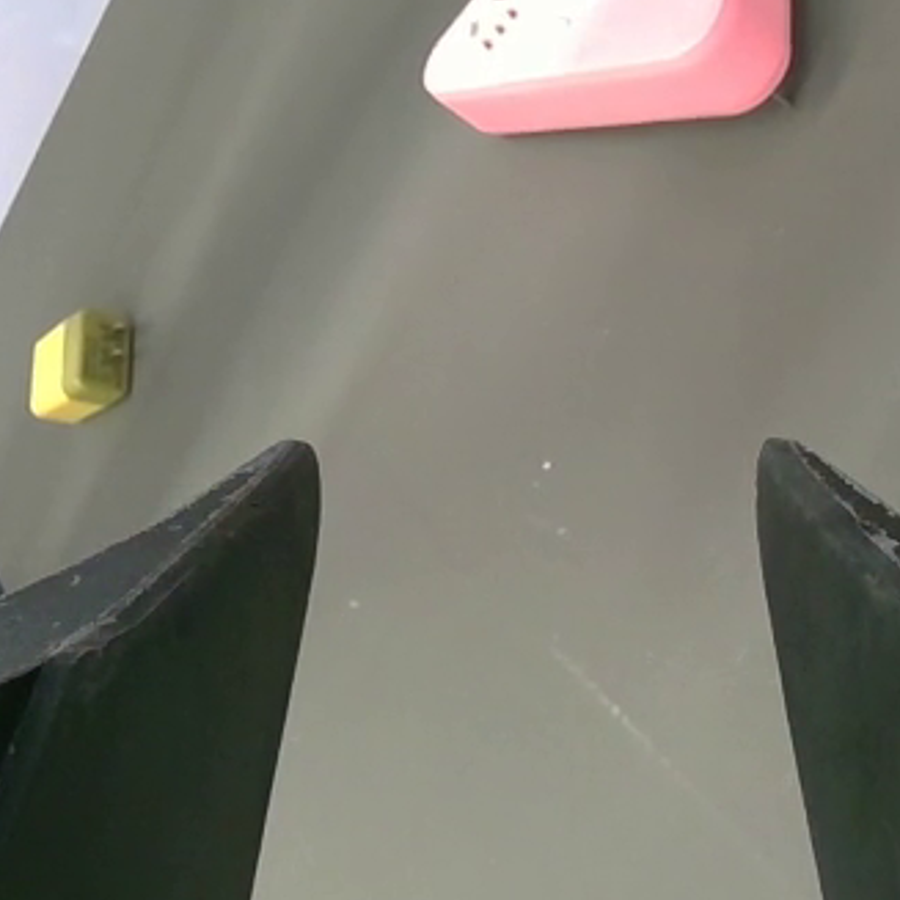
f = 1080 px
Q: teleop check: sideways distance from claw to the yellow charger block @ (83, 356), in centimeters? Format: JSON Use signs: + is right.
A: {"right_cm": -21}
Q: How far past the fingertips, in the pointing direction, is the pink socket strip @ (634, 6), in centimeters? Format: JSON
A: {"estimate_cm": 18}
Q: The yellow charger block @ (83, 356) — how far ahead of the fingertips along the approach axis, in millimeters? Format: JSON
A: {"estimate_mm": 219}
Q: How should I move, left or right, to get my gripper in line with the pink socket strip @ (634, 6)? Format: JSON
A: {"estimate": "right"}
